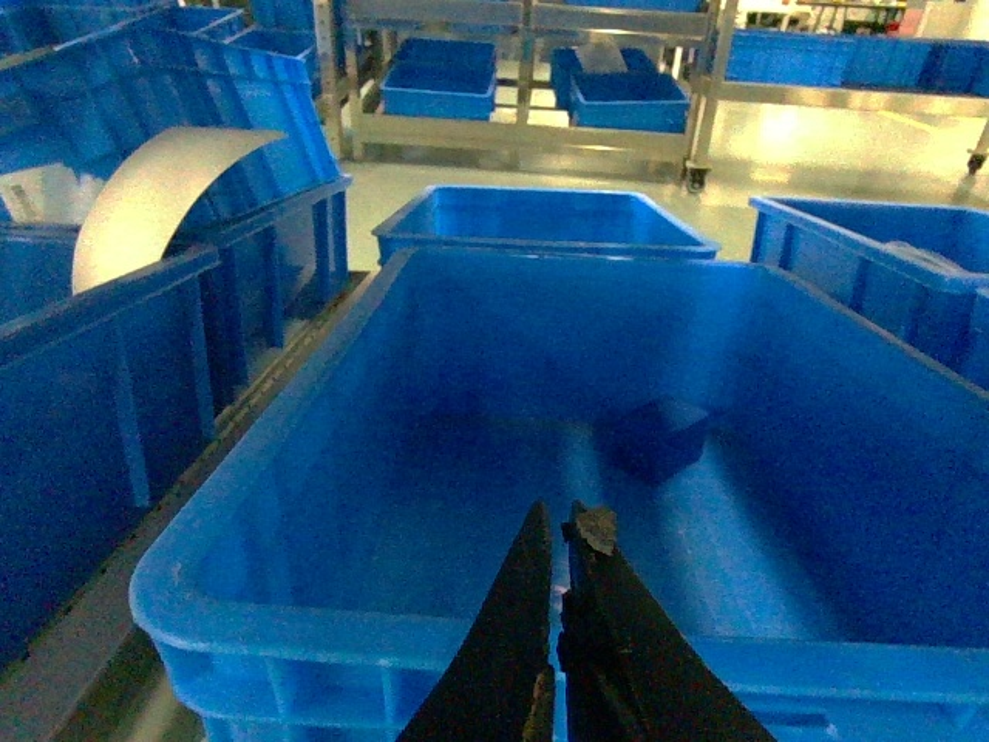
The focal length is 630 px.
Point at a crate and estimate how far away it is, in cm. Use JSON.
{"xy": [516, 220], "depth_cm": 94.9}
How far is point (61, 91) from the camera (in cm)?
49.6
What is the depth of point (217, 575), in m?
0.17
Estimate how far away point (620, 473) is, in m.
0.51
